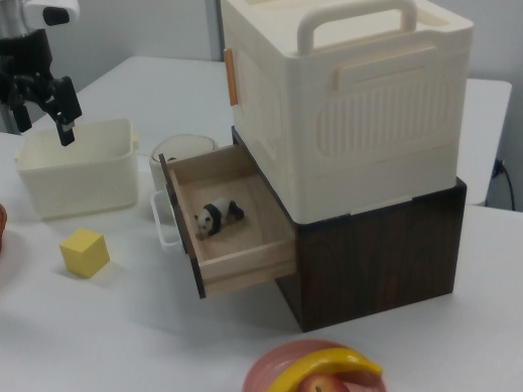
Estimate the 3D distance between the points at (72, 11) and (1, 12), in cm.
8.7
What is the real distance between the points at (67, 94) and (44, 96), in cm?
3.5
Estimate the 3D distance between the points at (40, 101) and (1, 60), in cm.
7.3
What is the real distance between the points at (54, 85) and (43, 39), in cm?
6.3
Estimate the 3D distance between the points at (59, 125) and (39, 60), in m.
0.094
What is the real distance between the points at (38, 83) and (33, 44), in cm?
5.4
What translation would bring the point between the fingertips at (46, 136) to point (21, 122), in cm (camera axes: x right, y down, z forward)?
-4.0, -2.2, 0.9
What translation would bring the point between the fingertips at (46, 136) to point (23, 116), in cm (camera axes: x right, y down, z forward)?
-3.7, -3.1, 0.9
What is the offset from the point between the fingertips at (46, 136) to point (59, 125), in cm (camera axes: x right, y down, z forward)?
3.1, -1.0, -5.1
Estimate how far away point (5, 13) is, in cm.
76.4
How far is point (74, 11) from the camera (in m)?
0.790
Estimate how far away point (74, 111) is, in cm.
85.3
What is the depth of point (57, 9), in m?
0.784
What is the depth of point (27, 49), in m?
0.804
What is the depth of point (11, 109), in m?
0.909
